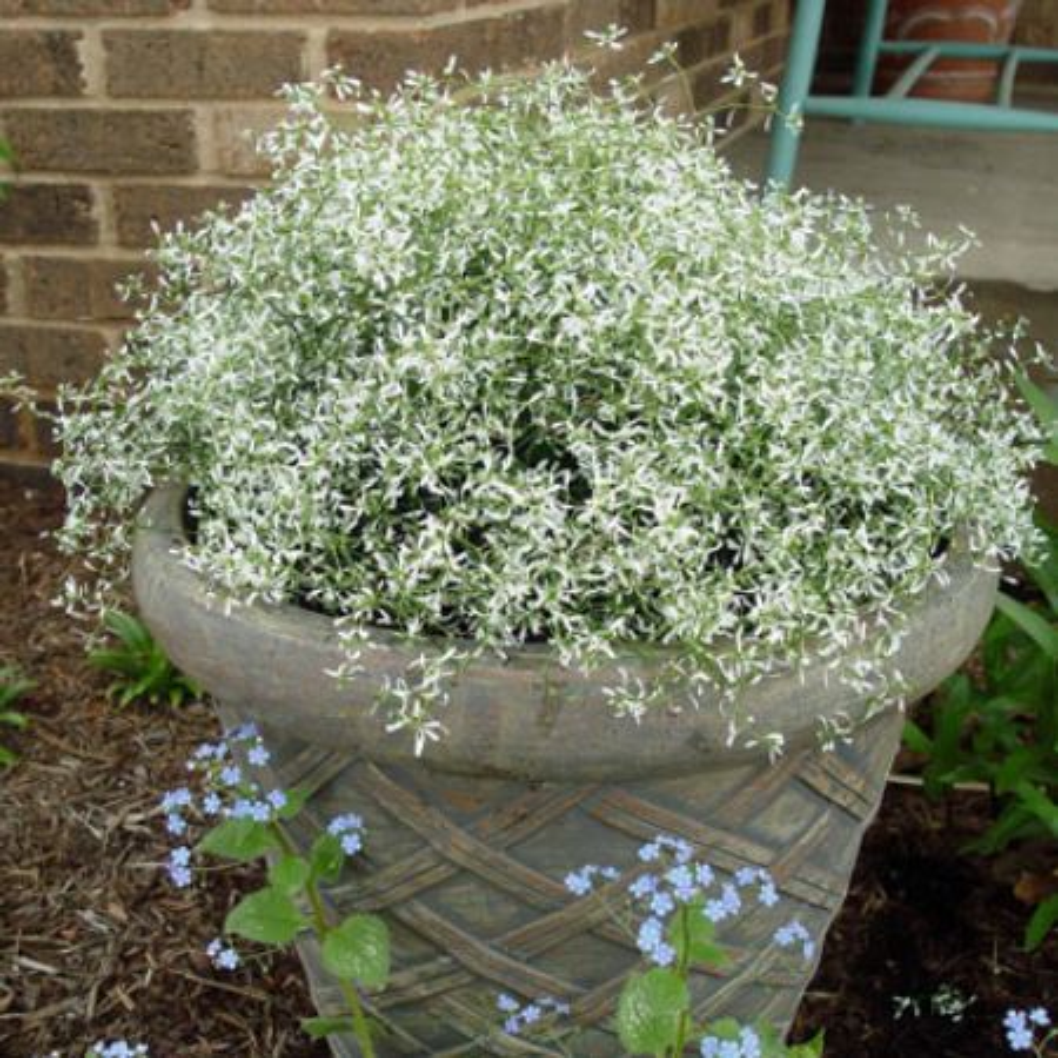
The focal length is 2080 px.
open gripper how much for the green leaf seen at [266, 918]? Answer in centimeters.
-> 3.3 centimeters.
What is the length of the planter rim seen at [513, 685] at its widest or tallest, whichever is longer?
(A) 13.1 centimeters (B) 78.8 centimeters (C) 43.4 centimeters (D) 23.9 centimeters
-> C
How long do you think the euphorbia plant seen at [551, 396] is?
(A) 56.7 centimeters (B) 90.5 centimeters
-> A
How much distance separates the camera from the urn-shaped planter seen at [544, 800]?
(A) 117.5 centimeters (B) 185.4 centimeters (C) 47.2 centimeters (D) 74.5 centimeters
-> A
